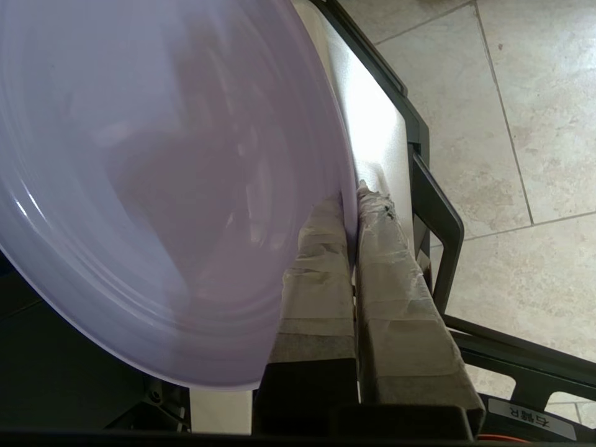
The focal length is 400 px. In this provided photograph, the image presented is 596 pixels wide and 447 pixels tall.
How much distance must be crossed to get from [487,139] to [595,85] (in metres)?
0.151

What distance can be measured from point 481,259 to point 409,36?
1.266ft

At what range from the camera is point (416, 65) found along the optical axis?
0.611 meters

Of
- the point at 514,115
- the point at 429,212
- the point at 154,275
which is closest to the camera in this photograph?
the point at 154,275

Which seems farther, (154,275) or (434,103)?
(434,103)

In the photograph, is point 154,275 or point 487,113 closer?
point 154,275

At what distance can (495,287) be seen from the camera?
68.0cm

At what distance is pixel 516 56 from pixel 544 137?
0.124m

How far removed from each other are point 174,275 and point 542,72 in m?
0.574

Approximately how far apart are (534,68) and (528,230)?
246mm

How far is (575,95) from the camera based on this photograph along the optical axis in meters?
0.529

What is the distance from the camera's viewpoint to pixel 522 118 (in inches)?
22.52

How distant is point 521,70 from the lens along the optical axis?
0.551 meters

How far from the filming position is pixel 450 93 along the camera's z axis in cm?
60.4

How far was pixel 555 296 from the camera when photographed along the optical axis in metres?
0.634

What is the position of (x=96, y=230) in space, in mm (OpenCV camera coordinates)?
(-106, 4, 216)

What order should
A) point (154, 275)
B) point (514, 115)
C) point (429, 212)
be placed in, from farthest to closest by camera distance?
point (514, 115), point (429, 212), point (154, 275)

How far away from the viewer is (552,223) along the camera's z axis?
60.2 cm

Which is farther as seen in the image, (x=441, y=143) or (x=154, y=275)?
(x=441, y=143)

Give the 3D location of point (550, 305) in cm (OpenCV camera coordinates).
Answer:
(42.6, 13.8, 64.3)

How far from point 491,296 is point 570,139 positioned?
0.291 meters

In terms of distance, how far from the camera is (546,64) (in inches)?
21.02

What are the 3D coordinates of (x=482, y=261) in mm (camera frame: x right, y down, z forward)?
(321, 66, 675)
